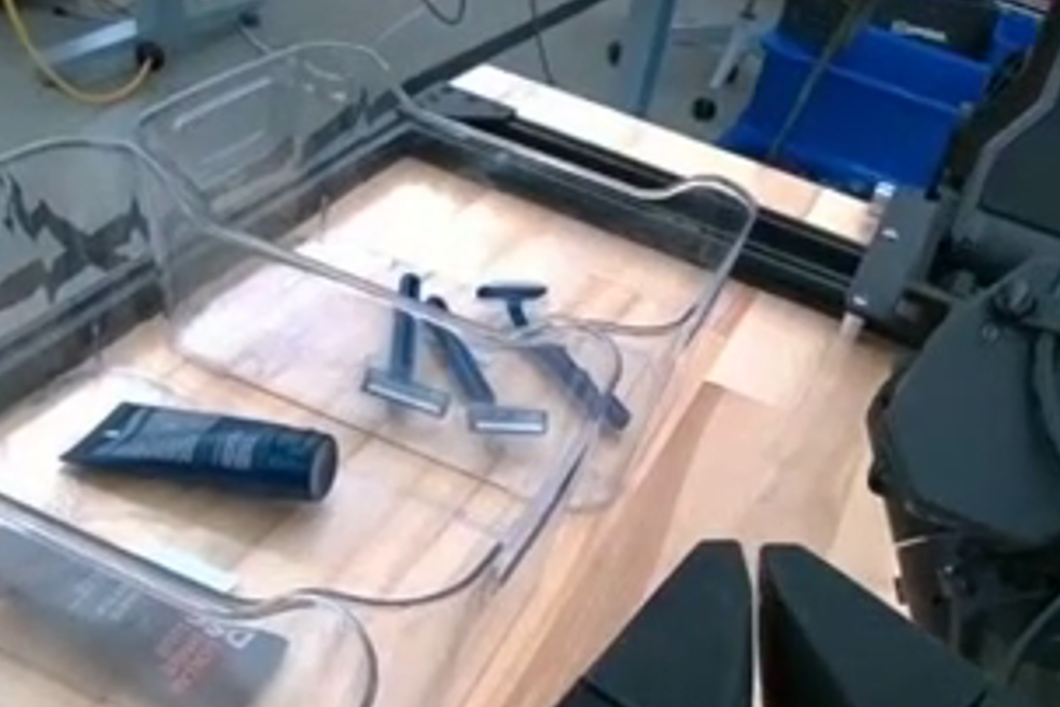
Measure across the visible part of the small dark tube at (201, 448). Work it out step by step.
Physical size ≈ 10.4 cm
Opposite edges: (93, 431), (334, 470)
Size in the image = sqrt((334 - 93)^2 + (470 - 431)^2) = 244 px
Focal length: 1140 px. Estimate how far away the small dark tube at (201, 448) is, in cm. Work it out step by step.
Depth = focal length * physical size / size in the image = 1140 * 10.4 / 244 = 48.6 cm
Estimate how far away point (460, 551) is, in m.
0.469
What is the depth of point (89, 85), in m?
2.517
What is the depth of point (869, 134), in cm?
253.5
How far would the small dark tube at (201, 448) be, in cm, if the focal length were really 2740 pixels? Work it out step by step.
Depth = focal length * physical size / size in the image = 2740 * 10.4 / 244 = 116.8 cm
